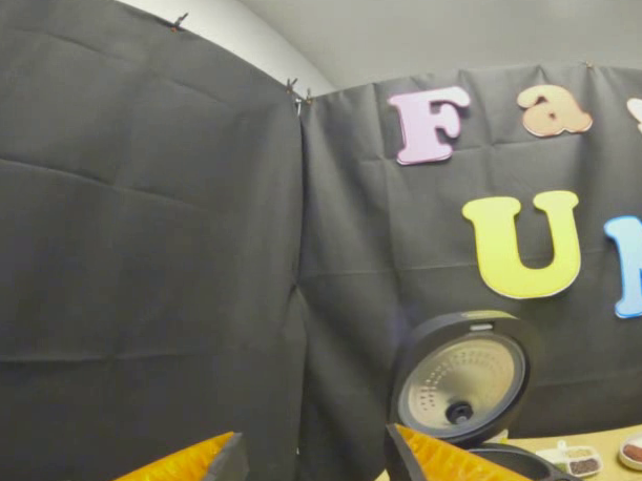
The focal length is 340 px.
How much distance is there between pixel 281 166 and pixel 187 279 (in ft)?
2.02

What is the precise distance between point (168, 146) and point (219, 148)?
187 millimetres

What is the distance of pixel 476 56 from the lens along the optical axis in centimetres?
231.1

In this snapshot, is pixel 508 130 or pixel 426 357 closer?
pixel 426 357

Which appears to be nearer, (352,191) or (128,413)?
(128,413)

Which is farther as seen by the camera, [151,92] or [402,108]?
[402,108]

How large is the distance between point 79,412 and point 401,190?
1.13 meters

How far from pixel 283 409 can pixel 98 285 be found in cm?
68.7

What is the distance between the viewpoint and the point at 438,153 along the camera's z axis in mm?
1052

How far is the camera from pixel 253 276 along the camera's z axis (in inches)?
38.00

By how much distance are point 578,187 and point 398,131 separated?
2.177 feet

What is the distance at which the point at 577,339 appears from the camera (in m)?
0.70

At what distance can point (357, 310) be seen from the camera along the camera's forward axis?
1.00 meters

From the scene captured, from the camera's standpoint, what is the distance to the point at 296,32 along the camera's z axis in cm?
236.0

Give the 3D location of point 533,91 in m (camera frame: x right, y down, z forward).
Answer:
(0.776, -0.640, 0.938)

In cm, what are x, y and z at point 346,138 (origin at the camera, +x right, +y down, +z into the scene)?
(9.7, -45.2, 124.0)

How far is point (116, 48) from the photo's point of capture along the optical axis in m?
0.66

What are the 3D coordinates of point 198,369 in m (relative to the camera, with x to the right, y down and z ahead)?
(-0.304, 0.355, 0.726)

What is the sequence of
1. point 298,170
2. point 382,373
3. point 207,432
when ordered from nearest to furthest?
point 207,432 → point 382,373 → point 298,170

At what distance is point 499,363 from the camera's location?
1.427 feet

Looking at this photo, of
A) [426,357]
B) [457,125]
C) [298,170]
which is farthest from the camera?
[298,170]

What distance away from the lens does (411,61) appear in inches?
103.23

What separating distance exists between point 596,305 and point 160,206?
1212mm
